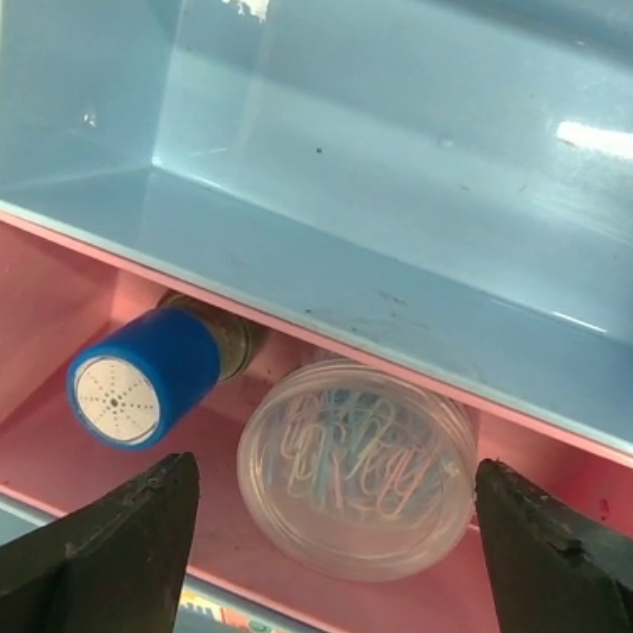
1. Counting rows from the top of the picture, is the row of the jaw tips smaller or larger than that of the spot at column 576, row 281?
larger
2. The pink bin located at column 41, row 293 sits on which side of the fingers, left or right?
left
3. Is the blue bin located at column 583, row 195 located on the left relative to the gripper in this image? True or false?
false
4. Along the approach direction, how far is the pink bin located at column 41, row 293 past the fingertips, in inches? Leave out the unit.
1.9
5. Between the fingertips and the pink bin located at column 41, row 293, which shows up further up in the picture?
the pink bin located at column 41, row 293
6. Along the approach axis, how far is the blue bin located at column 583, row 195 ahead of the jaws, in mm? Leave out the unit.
68
